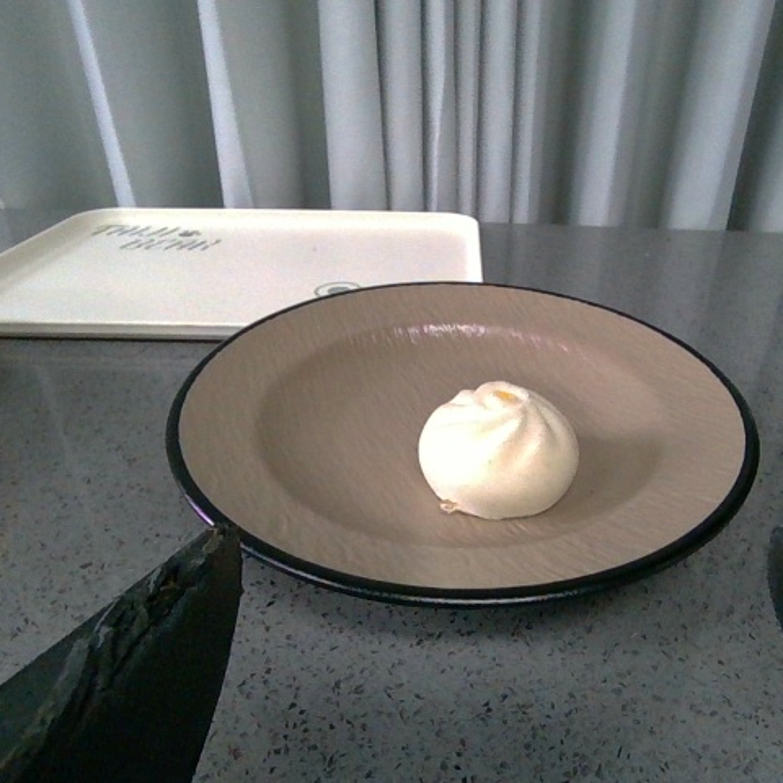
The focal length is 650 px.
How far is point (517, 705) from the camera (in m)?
0.194
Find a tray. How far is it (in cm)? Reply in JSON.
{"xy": [113, 273], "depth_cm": 51.5}
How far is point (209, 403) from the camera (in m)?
0.253
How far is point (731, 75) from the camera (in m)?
0.576
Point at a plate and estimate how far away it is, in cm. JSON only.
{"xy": [297, 423], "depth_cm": 28.1}
